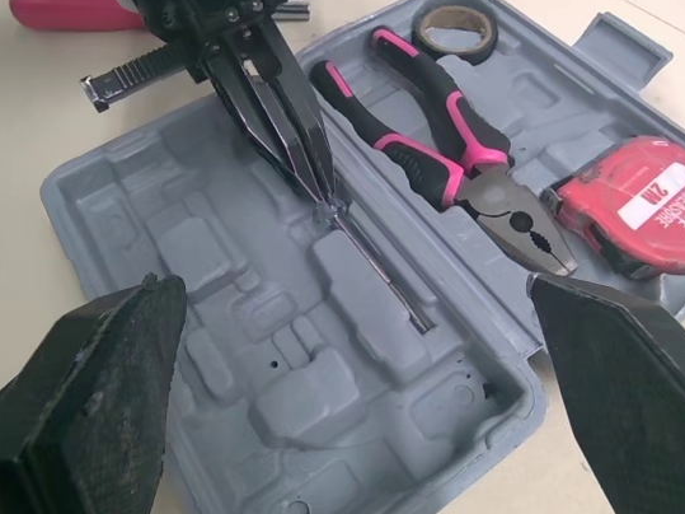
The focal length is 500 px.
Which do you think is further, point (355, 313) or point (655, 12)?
point (655, 12)

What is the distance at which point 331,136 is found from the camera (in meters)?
0.22

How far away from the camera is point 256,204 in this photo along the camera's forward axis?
21.6cm

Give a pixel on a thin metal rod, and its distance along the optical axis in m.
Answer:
[373,258], 0.199 m

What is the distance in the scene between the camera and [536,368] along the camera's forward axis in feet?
0.60

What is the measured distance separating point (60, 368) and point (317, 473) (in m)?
0.13

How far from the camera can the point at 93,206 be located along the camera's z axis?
219 mm

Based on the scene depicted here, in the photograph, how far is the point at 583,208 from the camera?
20.0cm

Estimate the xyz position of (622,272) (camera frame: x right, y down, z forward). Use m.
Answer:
(0.109, 0.006, 0.198)

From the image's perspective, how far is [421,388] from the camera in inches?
7.06

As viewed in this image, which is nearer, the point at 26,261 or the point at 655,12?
the point at 26,261

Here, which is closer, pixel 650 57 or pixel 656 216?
pixel 656 216

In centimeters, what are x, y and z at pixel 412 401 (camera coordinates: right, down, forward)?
(2.4, 5.1, 17.8)

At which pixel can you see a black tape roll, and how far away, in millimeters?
[450, 23], 266 millimeters

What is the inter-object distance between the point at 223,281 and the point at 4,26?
241 mm

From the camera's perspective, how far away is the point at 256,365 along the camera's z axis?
184mm

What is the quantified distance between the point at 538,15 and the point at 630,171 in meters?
0.13

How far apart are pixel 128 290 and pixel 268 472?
110 mm

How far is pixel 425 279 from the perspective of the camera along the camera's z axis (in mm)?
192

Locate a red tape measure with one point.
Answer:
[641, 206]
